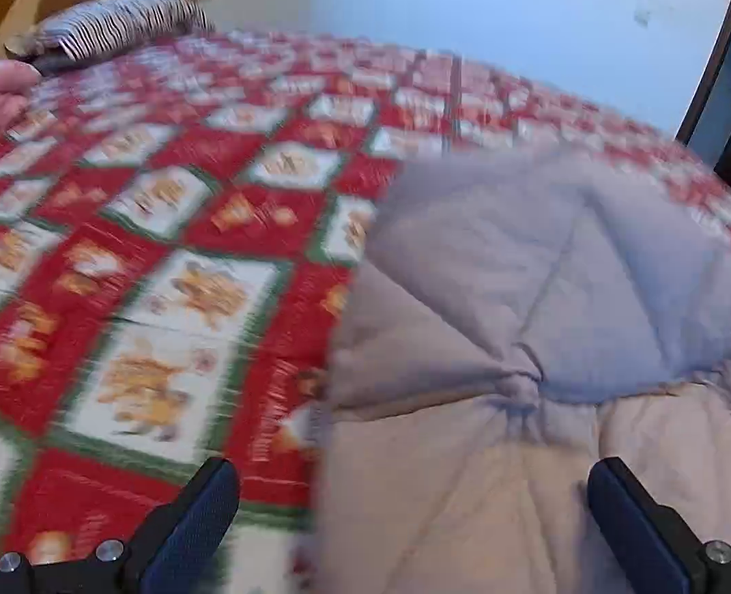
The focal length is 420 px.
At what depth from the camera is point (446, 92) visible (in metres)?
0.689

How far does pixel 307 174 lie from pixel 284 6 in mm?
1856

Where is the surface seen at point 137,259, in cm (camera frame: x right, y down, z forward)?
(-15.5, -2.9, 25.5)

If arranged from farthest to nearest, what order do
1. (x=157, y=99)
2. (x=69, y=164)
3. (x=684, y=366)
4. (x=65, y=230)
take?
(x=157, y=99) → (x=69, y=164) → (x=65, y=230) → (x=684, y=366)

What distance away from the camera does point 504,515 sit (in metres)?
0.084

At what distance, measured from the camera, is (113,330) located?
0.210 meters

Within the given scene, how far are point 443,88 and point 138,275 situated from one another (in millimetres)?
660

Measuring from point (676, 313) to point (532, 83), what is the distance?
3.823 feet

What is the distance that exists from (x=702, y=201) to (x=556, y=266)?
28.52 inches

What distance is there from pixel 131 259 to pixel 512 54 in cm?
199.1

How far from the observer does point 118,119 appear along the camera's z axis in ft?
1.465

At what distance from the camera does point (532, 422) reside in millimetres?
100

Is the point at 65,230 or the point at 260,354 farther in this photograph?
the point at 65,230

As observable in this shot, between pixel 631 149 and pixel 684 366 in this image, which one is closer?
pixel 684 366

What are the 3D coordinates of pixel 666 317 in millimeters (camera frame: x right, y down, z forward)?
(98, 4, 112)

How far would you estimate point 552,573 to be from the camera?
0.241 feet

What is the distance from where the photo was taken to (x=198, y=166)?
35.1cm

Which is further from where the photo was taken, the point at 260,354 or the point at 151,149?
the point at 151,149

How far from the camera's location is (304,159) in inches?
15.49

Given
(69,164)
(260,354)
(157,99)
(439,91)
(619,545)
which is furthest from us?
(439,91)

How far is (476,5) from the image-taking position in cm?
155.5

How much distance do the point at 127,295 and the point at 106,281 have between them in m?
0.024

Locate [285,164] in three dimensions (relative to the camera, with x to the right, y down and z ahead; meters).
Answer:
(-0.077, -0.126, 0.381)
